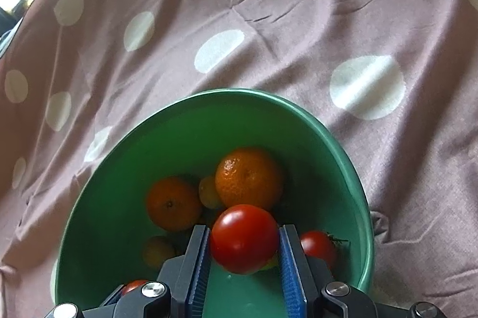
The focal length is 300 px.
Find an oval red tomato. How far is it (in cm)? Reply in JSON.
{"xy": [245, 234], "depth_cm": 10.8}
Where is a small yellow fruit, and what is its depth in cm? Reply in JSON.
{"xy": [207, 193], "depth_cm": 21.5}
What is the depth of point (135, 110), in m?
0.352
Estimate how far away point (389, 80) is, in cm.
21.4
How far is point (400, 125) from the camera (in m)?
0.182
